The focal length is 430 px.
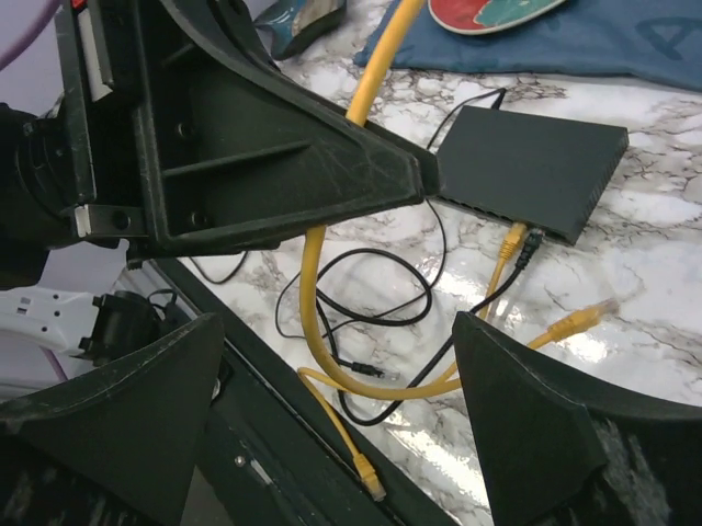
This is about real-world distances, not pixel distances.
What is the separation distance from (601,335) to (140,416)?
32.7 centimetres

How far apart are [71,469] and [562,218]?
1.160 ft

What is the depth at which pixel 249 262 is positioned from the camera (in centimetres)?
58.7

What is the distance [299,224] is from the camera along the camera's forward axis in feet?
0.411

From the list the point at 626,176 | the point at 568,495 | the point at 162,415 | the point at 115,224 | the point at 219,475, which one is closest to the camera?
the point at 568,495

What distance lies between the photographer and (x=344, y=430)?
1.360 feet

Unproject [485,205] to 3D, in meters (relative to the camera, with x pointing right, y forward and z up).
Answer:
(0.118, 0.387, 0.054)

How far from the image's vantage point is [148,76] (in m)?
0.134

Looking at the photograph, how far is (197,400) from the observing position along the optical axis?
12.4 cm

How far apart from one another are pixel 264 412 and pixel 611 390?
446 millimetres

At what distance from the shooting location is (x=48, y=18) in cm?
45.4

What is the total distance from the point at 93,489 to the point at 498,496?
0.088m

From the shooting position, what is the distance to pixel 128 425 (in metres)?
0.087

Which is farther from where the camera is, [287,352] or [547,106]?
[287,352]

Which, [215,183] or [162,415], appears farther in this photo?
[215,183]

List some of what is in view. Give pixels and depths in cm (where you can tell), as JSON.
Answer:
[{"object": "yellow plug", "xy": [513, 236], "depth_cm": 36.9}, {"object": "switch", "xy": [538, 164], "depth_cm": 37.2}, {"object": "marble", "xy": [647, 340], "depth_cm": 30.4}, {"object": "yellow cable", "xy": [308, 287]}]

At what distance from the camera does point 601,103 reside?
38.5cm

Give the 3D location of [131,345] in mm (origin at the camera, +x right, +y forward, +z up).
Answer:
(-252, 483, -91)
